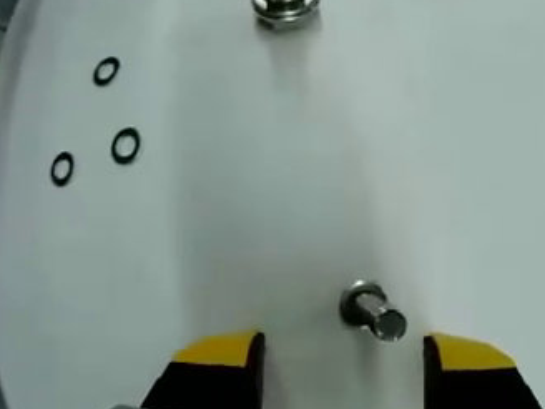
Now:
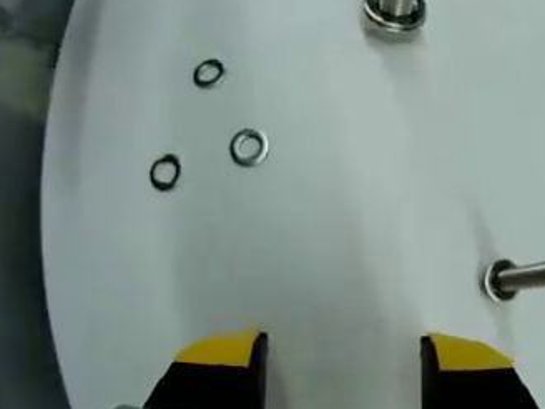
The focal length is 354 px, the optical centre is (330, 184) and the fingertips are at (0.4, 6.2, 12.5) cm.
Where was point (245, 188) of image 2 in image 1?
[125, 186]
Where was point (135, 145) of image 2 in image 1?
[42, 143]
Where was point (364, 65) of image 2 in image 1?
[249, 58]
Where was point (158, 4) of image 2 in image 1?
[81, 1]
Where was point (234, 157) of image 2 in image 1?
[115, 155]
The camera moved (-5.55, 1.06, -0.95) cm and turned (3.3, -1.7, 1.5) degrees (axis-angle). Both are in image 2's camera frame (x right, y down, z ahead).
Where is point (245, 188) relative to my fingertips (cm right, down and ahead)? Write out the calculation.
Match in image 1: (125, 186)
Lens distortion: too large to triangulate
Estimated depth ≈ 16.0 cm
Right of the camera = (x − centre x) × depth / focal length = (245 − 330) × 16.0 / 354 = -3.8 cm
Down from the camera = (y − centre y) × depth / focal length = (188 − 184) × 16.0 / 354 = 0.2 cm
From the fingertips = (right, down, depth) − fingertips = (-3.8, 0.2, 16.0) − (0.4, 6.2, 12.5) = (-4.2, -6.0, 3.5) cm
If I closed now, would that point be between the fingertips? no
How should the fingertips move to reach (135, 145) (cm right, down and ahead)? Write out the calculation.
Match in image 1: (42, 143)
Lens distortion: too large to triangulate
Estimated depth ≈ 16.8 cm
Right of the camera ≈ -10.4 cm
Down from the camera ≈ -2.1 cm
From the fingertips = (right, down, depth) − fingertips = (-10.4, -2.1, 16.8) − (0.4, 6.2, 12.5) = (-10.8, -8.3, 4.3) cm
If I closed now, would that point be between the fingertips? no
